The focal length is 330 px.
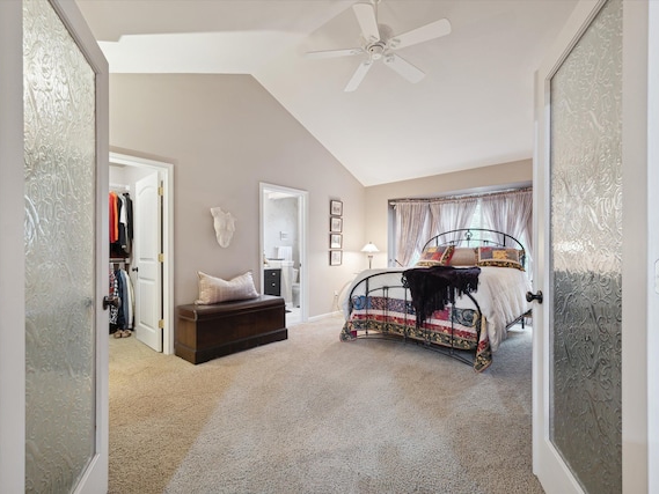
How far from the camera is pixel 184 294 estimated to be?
3.49 meters

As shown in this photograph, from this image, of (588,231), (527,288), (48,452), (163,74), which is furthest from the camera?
(527,288)

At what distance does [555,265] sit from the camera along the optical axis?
143 cm

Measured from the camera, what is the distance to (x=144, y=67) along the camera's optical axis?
2921mm

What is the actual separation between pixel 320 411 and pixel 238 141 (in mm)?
3145

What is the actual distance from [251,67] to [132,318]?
3.39 m

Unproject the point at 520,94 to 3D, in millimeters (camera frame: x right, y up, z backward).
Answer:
(1972, 1580, -3476)

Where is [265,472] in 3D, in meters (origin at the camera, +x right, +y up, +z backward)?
(-0.31, -1.09, -1.59)

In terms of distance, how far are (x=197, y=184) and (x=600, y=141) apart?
345 cm

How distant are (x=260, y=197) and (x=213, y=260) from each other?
1.01 metres

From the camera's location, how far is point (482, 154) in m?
4.61

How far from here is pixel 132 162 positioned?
3105 millimetres

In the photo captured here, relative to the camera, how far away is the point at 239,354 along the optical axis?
3381 mm

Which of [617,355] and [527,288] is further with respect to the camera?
[527,288]

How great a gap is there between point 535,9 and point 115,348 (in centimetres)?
498

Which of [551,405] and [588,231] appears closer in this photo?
[588,231]

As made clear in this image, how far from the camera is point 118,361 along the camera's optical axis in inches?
124

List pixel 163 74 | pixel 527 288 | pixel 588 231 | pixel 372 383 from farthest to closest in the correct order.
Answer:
pixel 527 288
pixel 163 74
pixel 372 383
pixel 588 231

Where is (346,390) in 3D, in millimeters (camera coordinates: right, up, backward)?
(130, -1098, -2535)

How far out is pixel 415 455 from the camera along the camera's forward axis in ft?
5.69

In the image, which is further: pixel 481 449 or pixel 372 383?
pixel 372 383

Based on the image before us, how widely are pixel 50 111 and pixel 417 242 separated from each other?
5.37m

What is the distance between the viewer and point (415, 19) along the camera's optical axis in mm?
2823
